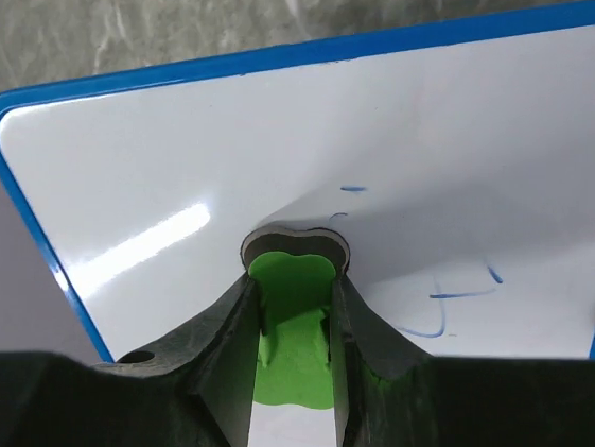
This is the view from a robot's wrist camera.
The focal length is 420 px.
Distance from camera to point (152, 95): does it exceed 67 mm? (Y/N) Y
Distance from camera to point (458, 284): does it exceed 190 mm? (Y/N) N
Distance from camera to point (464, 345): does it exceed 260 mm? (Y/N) N
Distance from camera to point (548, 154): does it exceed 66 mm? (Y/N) Y
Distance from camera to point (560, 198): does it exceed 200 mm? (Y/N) N
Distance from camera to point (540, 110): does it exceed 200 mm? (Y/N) N
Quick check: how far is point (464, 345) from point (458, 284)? roughly 29 mm
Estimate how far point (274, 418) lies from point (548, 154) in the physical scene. roughly 157 mm
